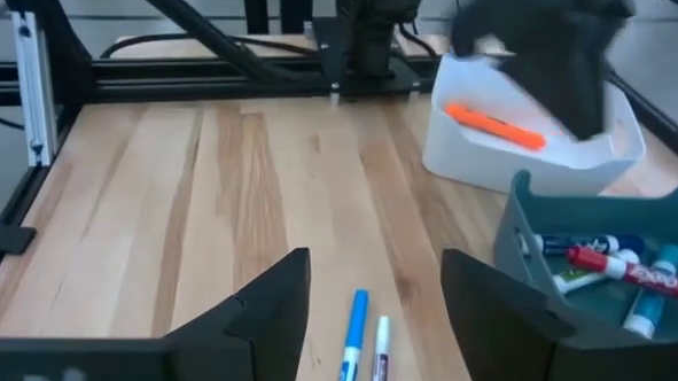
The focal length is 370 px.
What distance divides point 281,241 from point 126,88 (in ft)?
0.94

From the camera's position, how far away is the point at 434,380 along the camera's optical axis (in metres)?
0.26

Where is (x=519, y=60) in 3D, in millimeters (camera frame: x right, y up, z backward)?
(119, 86, -245)

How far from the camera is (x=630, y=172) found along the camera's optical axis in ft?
1.41

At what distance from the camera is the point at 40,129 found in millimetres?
372

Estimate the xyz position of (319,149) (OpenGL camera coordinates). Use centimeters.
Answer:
(-2.2, 4.5, -41.8)

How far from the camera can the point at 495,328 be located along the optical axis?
0.247 ft

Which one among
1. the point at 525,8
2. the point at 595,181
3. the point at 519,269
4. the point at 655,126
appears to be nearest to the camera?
the point at 525,8

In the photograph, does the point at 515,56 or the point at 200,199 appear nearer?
the point at 515,56

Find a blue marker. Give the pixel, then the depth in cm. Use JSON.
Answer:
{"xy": [353, 344], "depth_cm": 26.4}

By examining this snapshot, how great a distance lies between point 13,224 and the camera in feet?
1.05

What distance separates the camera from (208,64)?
486 millimetres

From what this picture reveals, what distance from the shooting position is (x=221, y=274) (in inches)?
11.95

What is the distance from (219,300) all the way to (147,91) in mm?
296

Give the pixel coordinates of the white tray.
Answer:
[546, 155]

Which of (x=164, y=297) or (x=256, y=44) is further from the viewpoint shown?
(x=256, y=44)

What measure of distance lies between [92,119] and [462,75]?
0.43 m

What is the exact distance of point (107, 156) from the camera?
387 mm

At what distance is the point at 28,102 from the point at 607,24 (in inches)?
19.42
